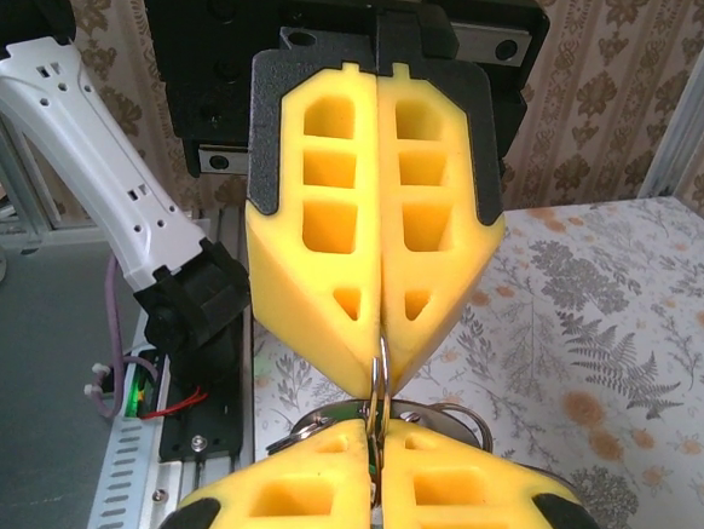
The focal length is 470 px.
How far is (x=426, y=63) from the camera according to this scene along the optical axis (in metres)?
0.103

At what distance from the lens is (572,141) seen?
767mm

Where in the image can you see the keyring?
[380,373]

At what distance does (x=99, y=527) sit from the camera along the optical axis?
1.248 feet

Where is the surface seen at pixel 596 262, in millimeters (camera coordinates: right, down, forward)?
(341, -3, 643)

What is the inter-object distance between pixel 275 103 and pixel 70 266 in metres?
0.641

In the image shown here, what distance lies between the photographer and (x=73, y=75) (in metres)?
0.364

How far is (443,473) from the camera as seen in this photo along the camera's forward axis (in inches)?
2.74

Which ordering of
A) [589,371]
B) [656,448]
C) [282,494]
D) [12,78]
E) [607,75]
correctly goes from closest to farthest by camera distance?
[282,494]
[12,78]
[656,448]
[589,371]
[607,75]

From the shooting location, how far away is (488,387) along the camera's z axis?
481 millimetres

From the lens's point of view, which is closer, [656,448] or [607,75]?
[656,448]

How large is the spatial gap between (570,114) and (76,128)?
2.244ft

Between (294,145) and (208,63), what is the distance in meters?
0.046

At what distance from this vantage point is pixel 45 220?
686 mm

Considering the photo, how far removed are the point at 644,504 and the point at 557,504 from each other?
0.432m

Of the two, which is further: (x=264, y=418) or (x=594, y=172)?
(x=594, y=172)

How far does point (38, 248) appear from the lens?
65.8 cm

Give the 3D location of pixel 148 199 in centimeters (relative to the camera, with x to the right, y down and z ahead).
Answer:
(-16.5, -5.3, 38.8)
